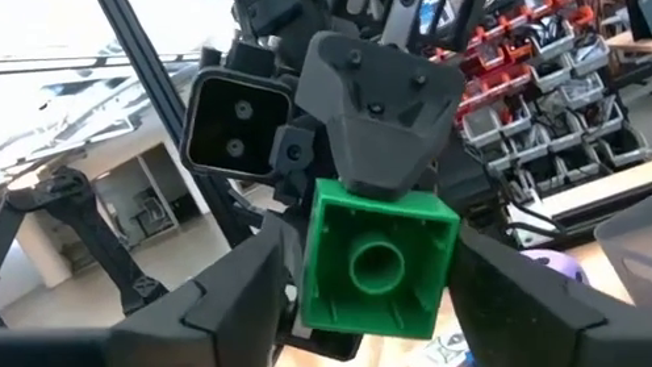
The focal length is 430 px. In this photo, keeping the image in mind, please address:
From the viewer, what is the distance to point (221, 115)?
7.57 inches

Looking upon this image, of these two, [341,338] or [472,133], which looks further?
[472,133]

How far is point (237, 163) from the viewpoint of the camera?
199mm

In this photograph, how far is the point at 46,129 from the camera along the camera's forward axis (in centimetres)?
408.3

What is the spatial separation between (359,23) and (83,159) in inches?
193.06

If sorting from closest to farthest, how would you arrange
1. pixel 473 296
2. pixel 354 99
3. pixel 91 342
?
pixel 91 342
pixel 473 296
pixel 354 99

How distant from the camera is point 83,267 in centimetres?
472.3

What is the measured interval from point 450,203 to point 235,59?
1.418 ft

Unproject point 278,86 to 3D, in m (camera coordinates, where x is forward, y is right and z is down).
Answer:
(0.195, -0.022, -0.045)

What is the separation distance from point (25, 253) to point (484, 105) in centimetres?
476.5

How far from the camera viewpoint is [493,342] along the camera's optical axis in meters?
0.083

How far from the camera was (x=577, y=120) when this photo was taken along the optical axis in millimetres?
1923

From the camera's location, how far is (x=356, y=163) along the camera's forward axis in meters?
0.110

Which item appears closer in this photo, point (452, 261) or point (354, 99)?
point (452, 261)

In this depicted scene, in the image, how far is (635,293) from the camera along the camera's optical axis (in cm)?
40.9

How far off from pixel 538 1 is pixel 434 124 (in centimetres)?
208.5

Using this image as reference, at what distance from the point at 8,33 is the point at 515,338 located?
13.756 ft

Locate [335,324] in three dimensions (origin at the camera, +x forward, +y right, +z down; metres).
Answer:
(0.105, 0.002, 0.034)

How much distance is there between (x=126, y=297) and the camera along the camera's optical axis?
0.753 m

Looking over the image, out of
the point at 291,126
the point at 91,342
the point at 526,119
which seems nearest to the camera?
the point at 91,342

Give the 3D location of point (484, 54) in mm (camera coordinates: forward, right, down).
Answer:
(2012, 755, -615)

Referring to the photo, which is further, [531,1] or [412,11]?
[531,1]

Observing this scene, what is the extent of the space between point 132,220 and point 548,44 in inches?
168.88
